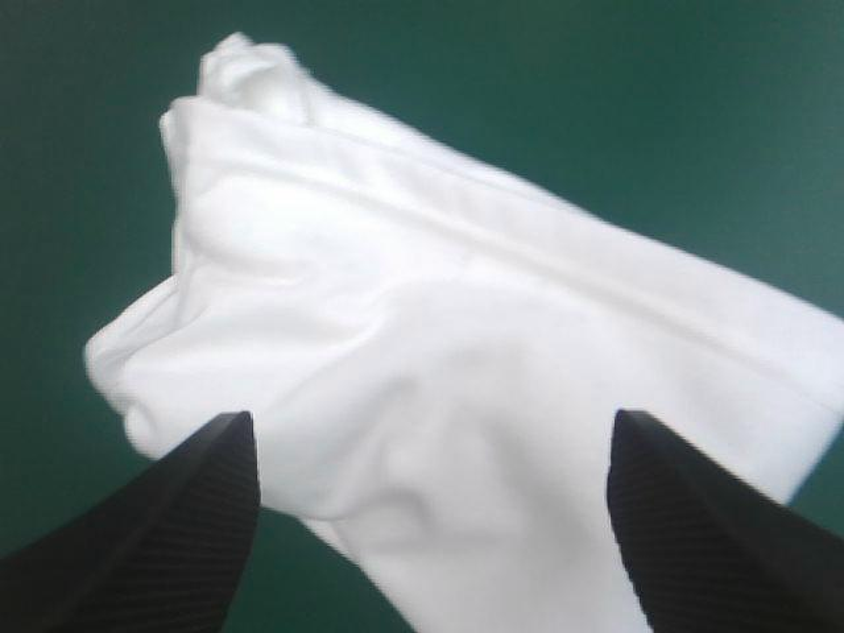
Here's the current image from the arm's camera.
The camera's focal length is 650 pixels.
TCP lateral offset to the T-shirt at <435, 317> (mm; use signs: + is left):
-4
distance from camera to the T-shirt at <435, 317> (mm):
253
